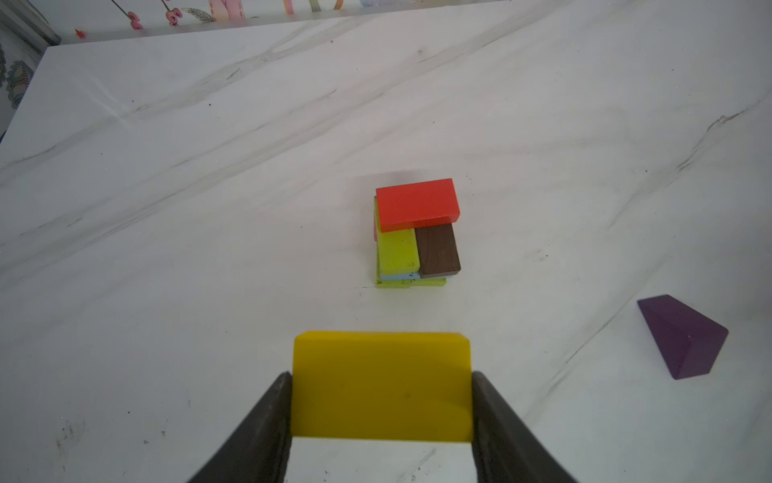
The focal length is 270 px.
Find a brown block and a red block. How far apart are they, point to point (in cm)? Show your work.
Brown block: pixel (438, 254), depth ≈ 20.5 cm
Red block: pixel (416, 205), depth ≈ 20.2 cm
Gap in the image plane ≈ 3.8 cm
Depth gap = 20.5 - 20.2 = 0.3 cm
Total distance = sqrt(gap in the image plane^2 + depth gap^2) = sqrt(3.8^2 + 0.3^2) = 3.8 cm
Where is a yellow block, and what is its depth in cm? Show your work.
Position in the image: (376, 384)
Edges: (292, 385), (471, 387)
Apparent size = sqrt((471 - 292)^2 + (387 - 385)^2) = 179 px
Physical size ≈ 5.9 cm
Depth = focal length * physical size / apparent size = 270 * 5.9 / 179 = 8.9 cm
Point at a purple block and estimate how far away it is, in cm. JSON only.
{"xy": [690, 337], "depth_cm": 19.5}
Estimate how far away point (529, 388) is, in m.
0.213
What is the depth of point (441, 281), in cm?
23.0
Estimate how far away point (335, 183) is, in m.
0.283
